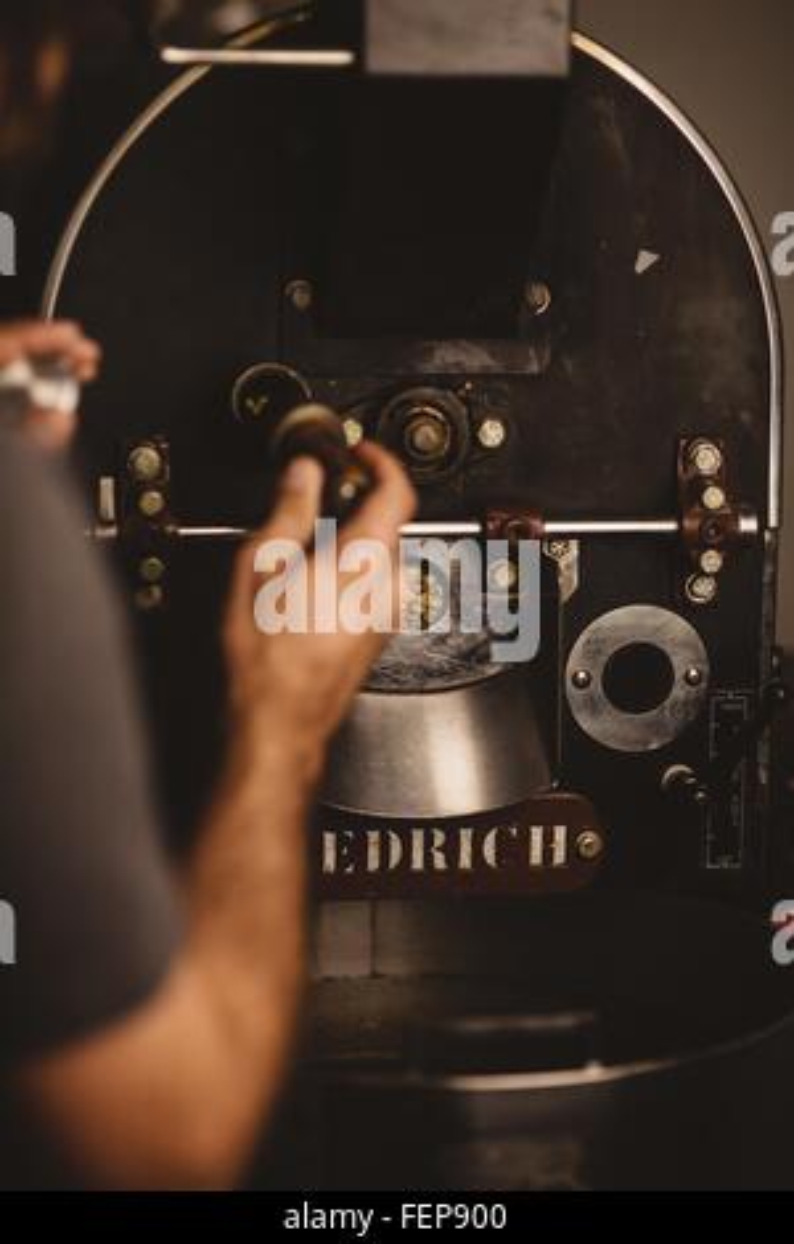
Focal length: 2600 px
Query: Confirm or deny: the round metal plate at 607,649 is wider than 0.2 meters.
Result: Nope.
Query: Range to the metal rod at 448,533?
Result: Looks like 1.91 meters.
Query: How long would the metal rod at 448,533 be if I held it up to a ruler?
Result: Looks like 0.49 meters.
